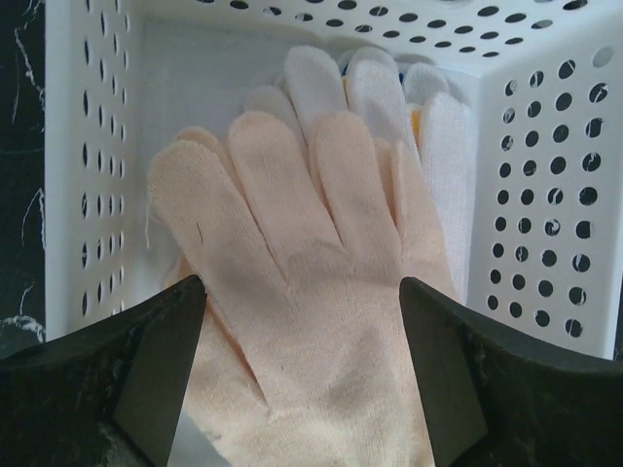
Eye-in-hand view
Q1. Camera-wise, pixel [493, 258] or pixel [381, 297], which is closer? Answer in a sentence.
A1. Comparing how far pixel [493, 258] and pixel [381, 297] are from the camera, the nearer is pixel [381, 297].

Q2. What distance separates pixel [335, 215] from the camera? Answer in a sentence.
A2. Pixel [335, 215] appears at a camera distance of 6.1 inches.

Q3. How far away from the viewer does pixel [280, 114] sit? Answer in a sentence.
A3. The distance from the camera to pixel [280, 114] is 6.7 inches.

